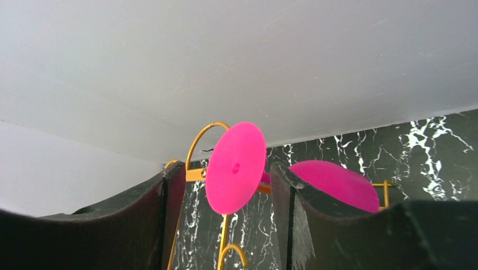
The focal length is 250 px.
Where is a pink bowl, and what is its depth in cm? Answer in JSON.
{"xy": [338, 183], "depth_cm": 24.3}
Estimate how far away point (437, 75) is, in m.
0.324
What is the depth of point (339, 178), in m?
0.248
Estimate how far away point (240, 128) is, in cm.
20.3
